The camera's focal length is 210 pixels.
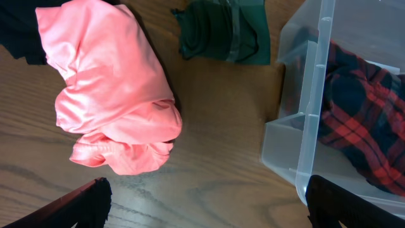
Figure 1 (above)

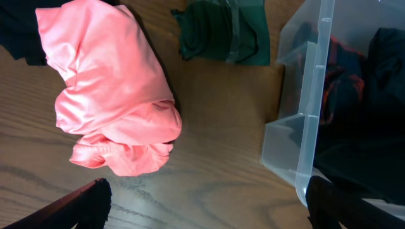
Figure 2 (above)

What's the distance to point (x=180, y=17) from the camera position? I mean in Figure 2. 0.275 meters.
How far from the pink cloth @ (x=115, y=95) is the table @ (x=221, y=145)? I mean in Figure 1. 0.168 meters.
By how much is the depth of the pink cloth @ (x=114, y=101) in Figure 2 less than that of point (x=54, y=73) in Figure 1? 0.039 meters.
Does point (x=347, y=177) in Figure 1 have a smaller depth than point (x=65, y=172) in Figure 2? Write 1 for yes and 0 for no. 0
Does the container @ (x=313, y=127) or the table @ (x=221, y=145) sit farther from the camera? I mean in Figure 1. The table.
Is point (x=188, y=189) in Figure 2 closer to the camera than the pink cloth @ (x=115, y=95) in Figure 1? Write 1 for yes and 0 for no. 0
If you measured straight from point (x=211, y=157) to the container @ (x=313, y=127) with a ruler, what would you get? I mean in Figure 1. 0.159 meters.
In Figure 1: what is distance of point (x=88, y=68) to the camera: 0.245 meters.
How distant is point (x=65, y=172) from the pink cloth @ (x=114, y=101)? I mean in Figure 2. 0.130 meters.
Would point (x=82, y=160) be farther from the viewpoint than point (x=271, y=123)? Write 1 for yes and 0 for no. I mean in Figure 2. 0
